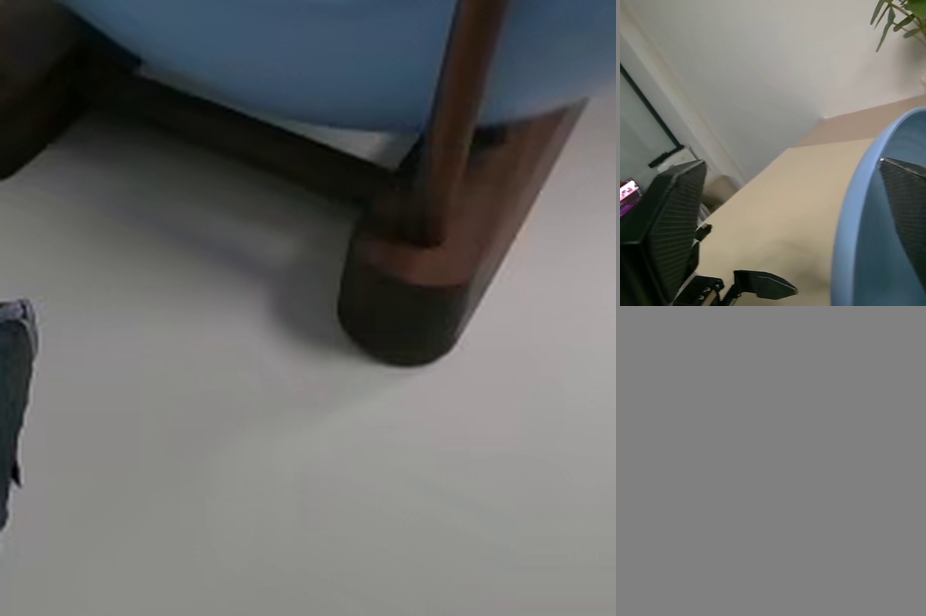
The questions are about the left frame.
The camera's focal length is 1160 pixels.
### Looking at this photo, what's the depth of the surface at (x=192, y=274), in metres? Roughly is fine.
In camera coordinates, the surface at (x=192, y=274) has a depth of 0.22 m.

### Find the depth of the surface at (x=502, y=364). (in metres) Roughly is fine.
The camera sees the surface at (x=502, y=364) at a depth of 0.21 m.

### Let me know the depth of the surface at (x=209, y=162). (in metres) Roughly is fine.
The range from the camera to the surface at (x=209, y=162) is 0.24 m.

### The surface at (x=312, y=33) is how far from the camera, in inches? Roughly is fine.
Relative to the camera, the surface at (x=312, y=33) sits at a depth of 8 in.

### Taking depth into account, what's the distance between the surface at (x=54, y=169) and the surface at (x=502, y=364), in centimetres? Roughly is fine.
The Euclidean distance from the surface at (x=54, y=169) to the surface at (x=502, y=364) measures 10 cm.

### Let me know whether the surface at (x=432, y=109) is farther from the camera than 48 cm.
nope

